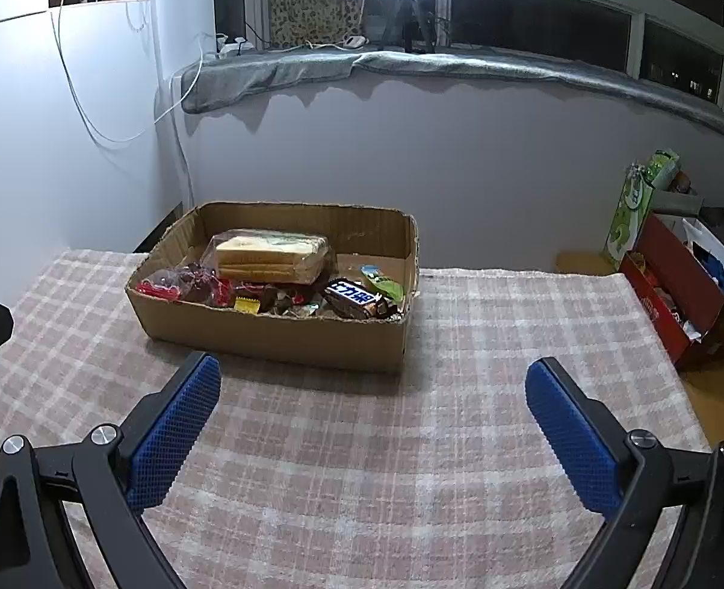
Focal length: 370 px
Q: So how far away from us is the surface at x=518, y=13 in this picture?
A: 101.4 centimetres
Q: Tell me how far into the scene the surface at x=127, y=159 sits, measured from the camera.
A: 60.9 centimetres
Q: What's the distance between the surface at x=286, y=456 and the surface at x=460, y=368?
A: 15.5 centimetres
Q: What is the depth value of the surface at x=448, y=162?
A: 72.3 centimetres
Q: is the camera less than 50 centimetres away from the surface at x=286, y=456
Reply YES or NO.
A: YES
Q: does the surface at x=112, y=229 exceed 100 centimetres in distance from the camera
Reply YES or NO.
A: NO
